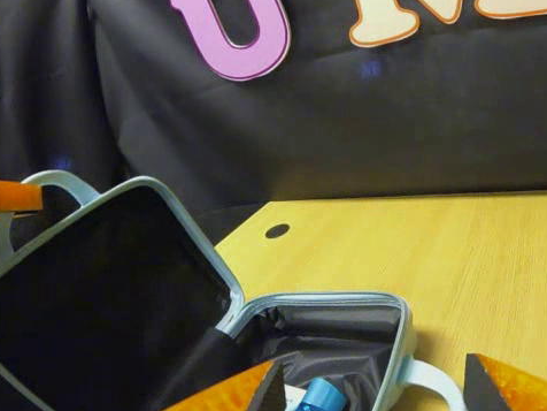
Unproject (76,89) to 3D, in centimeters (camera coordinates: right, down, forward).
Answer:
(-59.1, -36.4, 90.6)

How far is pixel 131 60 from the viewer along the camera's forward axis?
2.934 ft

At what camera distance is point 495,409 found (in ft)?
0.291

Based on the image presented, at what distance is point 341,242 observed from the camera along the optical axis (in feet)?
2.175

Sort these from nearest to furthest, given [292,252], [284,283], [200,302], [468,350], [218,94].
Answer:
[468,350] < [200,302] < [284,283] < [292,252] < [218,94]

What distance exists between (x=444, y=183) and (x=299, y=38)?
43.0cm

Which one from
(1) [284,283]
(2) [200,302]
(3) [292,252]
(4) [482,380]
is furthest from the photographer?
(3) [292,252]

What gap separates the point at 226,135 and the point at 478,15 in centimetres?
61.5

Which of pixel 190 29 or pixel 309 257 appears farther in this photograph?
pixel 190 29

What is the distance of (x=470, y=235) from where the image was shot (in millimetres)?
533

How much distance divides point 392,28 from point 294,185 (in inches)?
17.74

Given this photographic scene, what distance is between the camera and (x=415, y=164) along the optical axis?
0.667m

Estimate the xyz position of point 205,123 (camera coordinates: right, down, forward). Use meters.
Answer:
(-0.176, -0.224, 0.883)

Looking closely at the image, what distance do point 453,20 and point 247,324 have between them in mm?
620

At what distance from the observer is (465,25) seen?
1.575ft

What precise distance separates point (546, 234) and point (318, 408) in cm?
44.1

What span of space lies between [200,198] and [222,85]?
38.7 cm

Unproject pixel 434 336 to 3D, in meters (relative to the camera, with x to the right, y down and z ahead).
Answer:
(0.186, 0.182, 0.387)

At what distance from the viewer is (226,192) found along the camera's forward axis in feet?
3.244

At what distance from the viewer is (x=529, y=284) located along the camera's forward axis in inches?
15.17

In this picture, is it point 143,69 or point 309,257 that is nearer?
point 309,257

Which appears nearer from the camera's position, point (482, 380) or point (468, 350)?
point (482, 380)

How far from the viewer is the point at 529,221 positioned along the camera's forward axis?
49.7 cm
